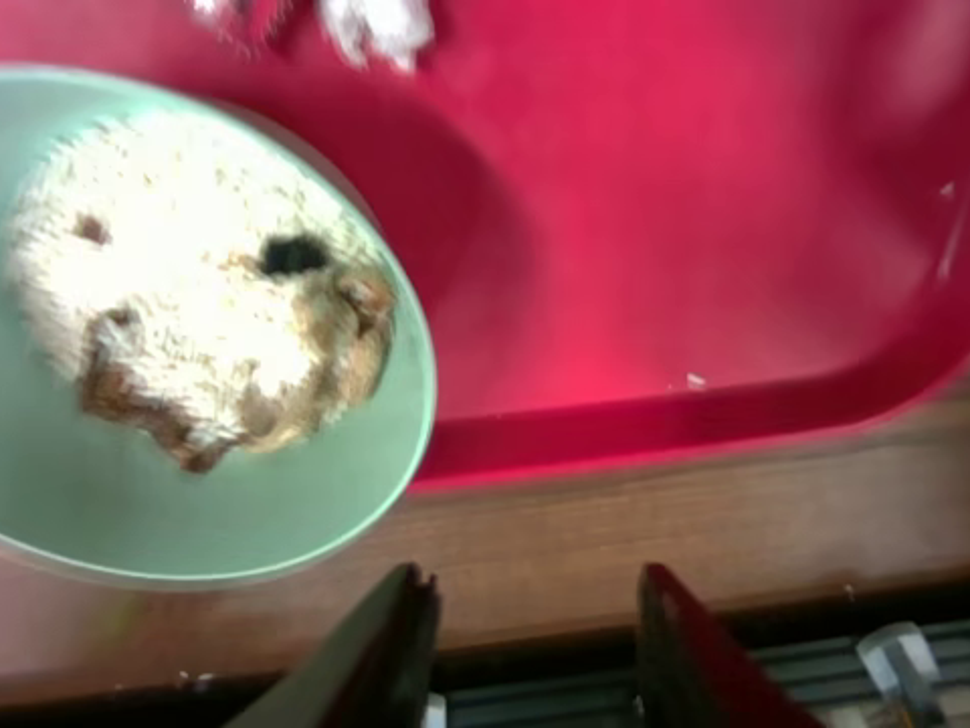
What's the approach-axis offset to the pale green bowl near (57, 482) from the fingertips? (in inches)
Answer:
2.5 in
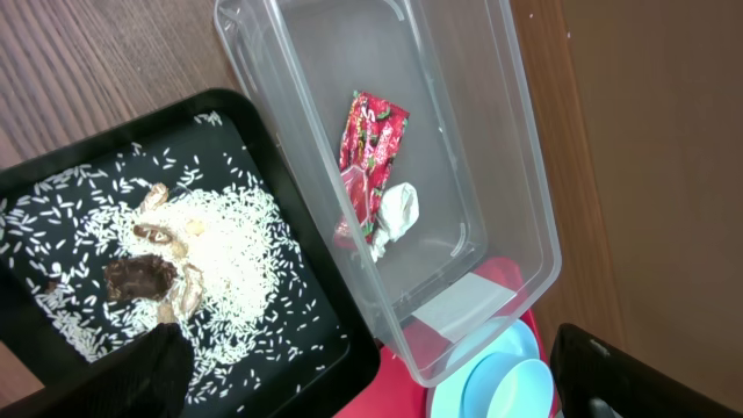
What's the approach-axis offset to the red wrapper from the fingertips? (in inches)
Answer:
10.4 in
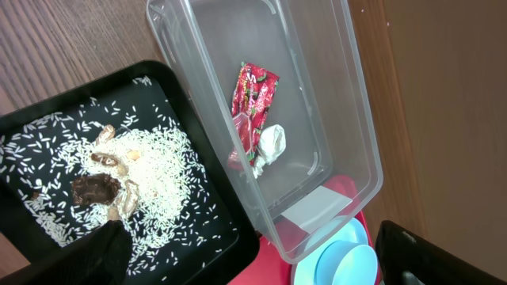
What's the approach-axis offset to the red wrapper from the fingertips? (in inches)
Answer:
10.4 in
